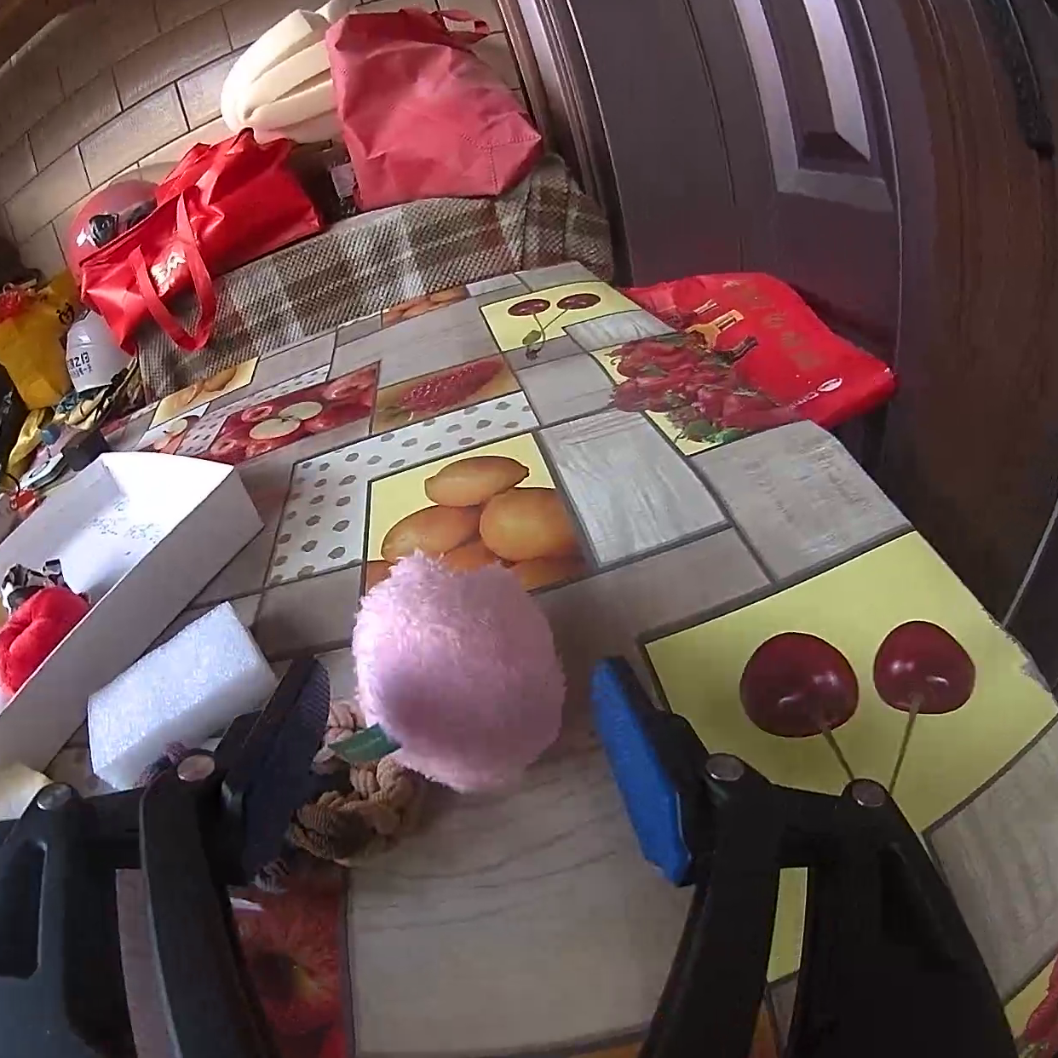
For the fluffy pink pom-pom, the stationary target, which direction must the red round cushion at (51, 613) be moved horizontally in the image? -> right
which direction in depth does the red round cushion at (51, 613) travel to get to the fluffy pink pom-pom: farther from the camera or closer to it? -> closer
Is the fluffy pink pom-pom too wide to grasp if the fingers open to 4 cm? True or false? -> true
